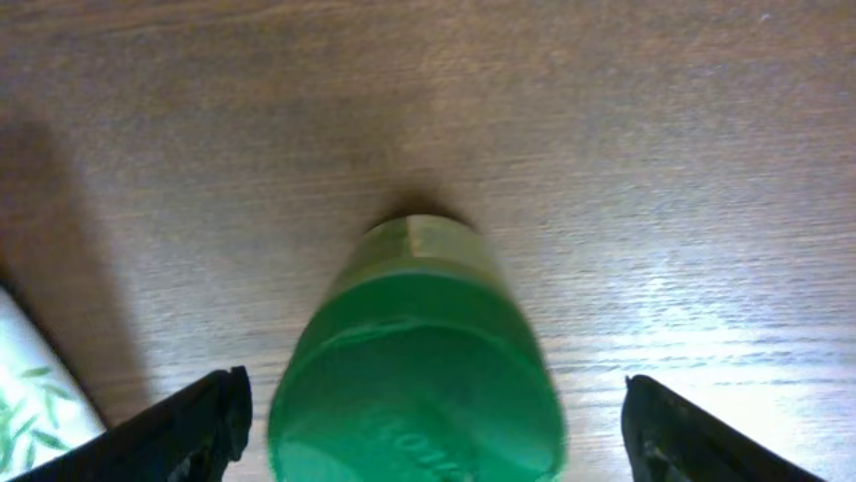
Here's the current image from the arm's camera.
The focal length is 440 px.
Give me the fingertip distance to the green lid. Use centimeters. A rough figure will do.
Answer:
1 centimeter
